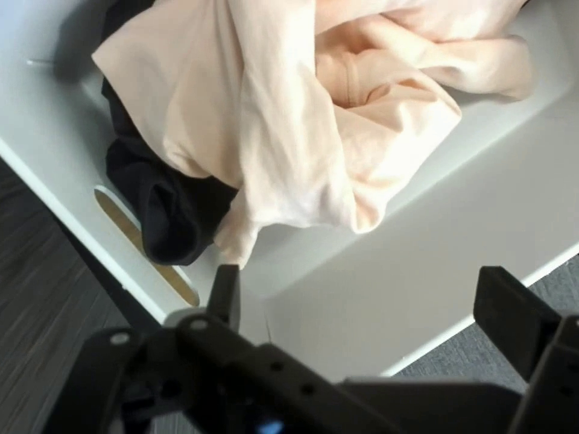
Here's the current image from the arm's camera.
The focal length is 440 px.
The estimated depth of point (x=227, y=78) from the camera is 225 mm.
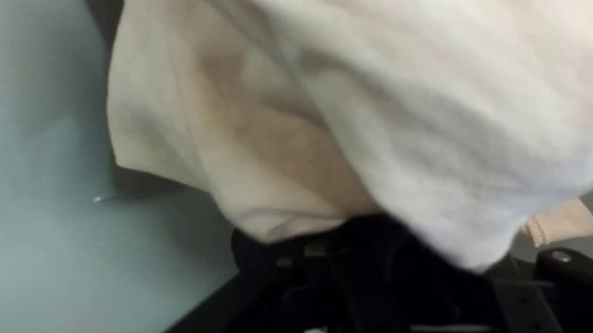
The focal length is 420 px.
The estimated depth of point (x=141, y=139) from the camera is 141 mm.
